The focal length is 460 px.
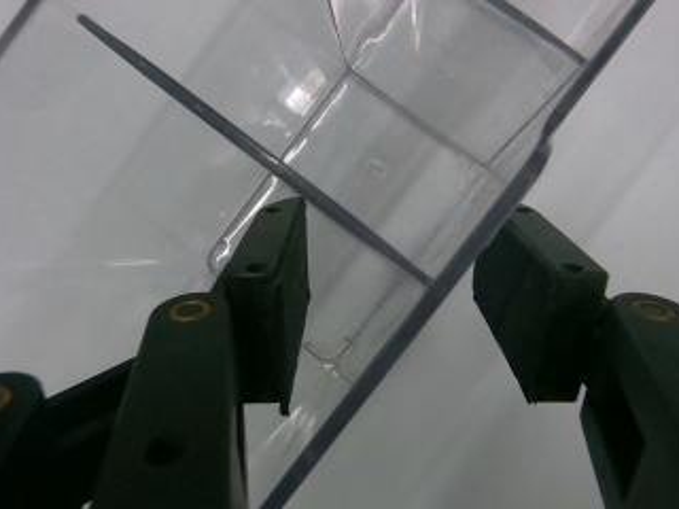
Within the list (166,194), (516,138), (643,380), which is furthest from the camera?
(166,194)

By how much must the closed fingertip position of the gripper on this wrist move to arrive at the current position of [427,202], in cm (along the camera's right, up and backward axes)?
(1.5, 2.0, -4.4)

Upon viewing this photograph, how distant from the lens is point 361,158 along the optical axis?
0.160 meters

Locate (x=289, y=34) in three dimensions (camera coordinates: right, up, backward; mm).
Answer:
(-18, 79, -167)

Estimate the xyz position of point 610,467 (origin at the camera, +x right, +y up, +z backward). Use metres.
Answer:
(0.041, -0.032, -0.067)

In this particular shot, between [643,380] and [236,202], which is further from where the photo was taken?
[236,202]

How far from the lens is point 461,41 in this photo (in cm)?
15.5

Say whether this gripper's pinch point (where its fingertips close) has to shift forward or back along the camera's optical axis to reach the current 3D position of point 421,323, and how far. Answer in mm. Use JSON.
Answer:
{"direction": "forward", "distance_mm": 43}

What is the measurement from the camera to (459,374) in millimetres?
152

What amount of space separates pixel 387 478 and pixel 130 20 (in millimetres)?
190

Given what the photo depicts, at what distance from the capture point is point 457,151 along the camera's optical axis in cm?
15.4

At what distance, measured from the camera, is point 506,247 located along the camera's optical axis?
0.094 m

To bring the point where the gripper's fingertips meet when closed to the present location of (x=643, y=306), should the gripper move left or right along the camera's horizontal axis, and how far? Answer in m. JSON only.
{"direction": "right", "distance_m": 0.035}

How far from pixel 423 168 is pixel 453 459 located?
0.098 meters

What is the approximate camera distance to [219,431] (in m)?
0.055

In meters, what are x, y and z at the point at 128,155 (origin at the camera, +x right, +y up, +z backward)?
(-0.079, 0.037, -0.176)

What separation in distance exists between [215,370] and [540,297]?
5.5cm

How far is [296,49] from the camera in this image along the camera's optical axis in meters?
0.166

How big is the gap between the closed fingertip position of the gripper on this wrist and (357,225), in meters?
0.050

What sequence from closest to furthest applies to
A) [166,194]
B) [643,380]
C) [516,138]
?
[643,380], [516,138], [166,194]

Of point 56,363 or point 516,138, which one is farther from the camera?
point 56,363

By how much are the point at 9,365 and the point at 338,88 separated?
0.533 ft

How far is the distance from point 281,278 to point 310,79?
0.106 meters

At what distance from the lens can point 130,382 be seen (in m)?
0.063

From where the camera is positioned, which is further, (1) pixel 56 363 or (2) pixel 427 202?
(1) pixel 56 363

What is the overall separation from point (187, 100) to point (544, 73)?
0.126 metres

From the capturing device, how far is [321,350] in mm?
159
